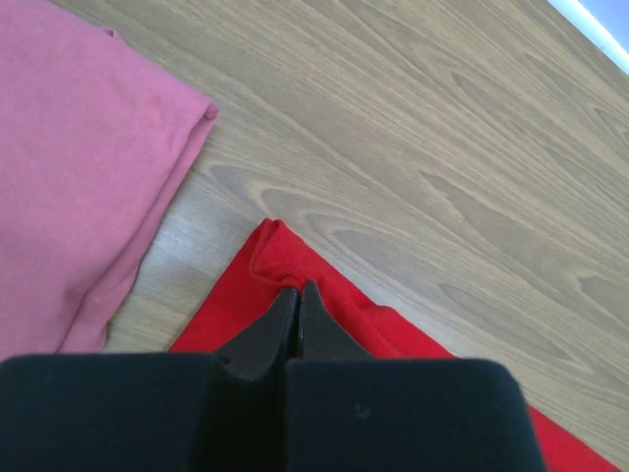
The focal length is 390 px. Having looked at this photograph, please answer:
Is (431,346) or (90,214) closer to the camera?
(90,214)

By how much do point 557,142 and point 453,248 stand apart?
16.2cm

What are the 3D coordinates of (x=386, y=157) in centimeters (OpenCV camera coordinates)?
(5.2, -6.2, 29.0)

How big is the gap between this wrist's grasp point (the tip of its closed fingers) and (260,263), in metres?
0.081

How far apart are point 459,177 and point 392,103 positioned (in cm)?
8.1

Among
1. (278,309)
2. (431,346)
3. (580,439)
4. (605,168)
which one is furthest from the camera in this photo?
(605,168)

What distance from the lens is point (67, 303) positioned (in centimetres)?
18.3

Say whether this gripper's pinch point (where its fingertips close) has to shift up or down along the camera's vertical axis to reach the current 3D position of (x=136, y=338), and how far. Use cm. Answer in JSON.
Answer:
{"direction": "down", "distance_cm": 3.8}

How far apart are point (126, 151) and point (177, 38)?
0.318ft

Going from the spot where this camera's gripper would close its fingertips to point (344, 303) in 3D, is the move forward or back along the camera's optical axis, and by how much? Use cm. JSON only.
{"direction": "forward", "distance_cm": 8.1}

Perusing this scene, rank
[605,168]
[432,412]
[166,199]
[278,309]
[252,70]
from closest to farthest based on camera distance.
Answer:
[432,412], [278,309], [166,199], [252,70], [605,168]

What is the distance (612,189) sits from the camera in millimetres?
379

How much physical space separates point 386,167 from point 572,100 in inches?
8.91

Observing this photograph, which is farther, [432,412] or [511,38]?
[511,38]

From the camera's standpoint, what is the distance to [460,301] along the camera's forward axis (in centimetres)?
30.2

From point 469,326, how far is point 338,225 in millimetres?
135

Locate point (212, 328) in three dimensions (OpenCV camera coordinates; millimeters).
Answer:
(-62, 52, 229)

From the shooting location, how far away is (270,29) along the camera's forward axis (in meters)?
0.267

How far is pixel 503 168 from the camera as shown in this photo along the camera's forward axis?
1.084 feet

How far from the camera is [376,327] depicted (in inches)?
9.74

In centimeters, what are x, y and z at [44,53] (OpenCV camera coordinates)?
(-13.4, -9.2, 18.7)

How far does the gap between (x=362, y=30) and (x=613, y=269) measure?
325 millimetres

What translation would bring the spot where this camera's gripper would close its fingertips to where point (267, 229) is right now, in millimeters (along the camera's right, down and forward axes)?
(-25, -26, 97)

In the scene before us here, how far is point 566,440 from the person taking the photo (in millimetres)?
323

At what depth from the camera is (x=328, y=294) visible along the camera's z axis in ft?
0.755

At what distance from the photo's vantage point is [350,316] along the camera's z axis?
8.98 inches
